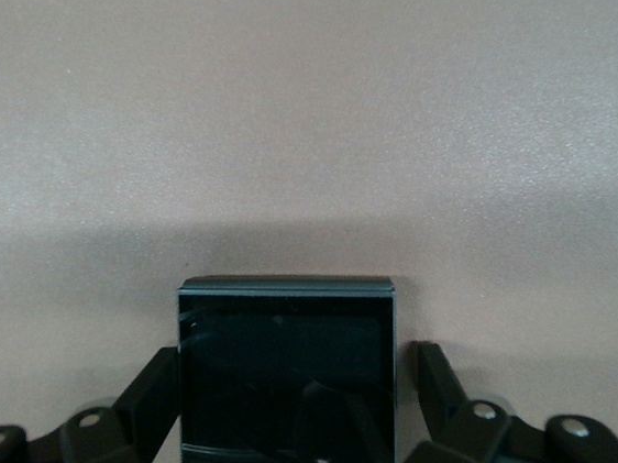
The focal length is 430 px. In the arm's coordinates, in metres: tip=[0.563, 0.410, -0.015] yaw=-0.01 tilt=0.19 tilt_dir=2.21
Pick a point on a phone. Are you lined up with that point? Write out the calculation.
Phone: pixel (285, 370)
Where the gripper would land: (301, 355)
Gap right in the picture ~ 0.001 m
Gap up in the picture ~ 0.005 m (measured in the arm's xy plane; from this camera angle, the point appears below the landing spot)
Picture right, in the arm's axes = (cos(yaw), sin(yaw)) = (cos(-0.01), sin(-0.01)) = (1.000, -0.010)
Picture up, in the arm's axes = (-sin(yaw), cos(yaw)) = (0.010, 1.000)
Move = gap right * picture right + gap up * picture up = 0.001 * (1.000, -0.010) + 0.005 * (0.010, 1.000) = (0.001, 0.005) m
New position = tip + move = (0.563, 0.410) + (0.001, 0.005) = (0.564, 0.415) m
Distance to move = sqrt(0.001**2 + 0.005**2) = 0.005 m
Lined up (within 0.02 m)? 0.005 < 0.02, so yes
